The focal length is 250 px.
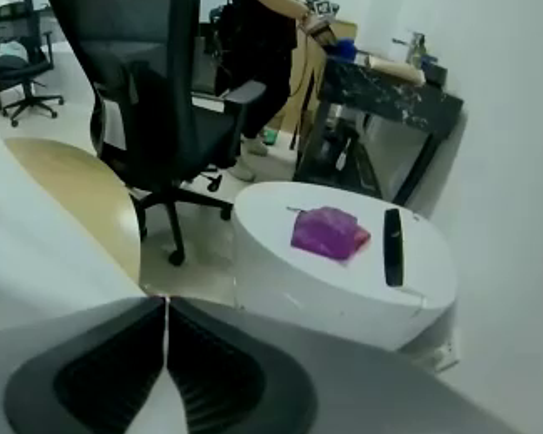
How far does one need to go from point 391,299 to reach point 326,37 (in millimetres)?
923

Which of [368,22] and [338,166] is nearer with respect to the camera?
[338,166]

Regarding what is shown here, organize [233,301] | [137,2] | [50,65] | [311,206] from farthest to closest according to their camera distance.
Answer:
[50,65] → [233,301] → [311,206] → [137,2]

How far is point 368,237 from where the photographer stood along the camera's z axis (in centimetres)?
72.2

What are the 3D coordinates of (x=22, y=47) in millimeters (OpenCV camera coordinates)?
(-2070, -1497, 1145)

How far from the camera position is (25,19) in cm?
109.8

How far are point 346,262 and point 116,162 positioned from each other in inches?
29.63

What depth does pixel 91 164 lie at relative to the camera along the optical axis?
0.341 metres

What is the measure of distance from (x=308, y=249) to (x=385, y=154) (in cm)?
90.2

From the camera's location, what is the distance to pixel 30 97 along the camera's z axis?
143.2 centimetres

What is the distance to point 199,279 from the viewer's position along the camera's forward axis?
106.9cm

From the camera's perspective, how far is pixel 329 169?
1225mm

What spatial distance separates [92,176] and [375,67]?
89.6cm

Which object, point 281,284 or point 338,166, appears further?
point 338,166

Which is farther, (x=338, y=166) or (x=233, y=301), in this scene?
(x=338, y=166)

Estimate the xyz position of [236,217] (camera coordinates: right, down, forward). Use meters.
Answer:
(-0.100, 0.003, 0.745)

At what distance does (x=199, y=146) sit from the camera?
75.1 centimetres

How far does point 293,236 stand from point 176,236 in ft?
1.924

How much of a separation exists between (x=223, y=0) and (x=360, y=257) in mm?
2478

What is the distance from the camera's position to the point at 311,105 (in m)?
1.786

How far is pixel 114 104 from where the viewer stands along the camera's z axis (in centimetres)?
56.3

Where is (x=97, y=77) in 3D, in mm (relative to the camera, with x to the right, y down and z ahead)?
(-508, -433, 567)

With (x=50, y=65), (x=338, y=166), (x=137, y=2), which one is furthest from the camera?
(x=50, y=65)
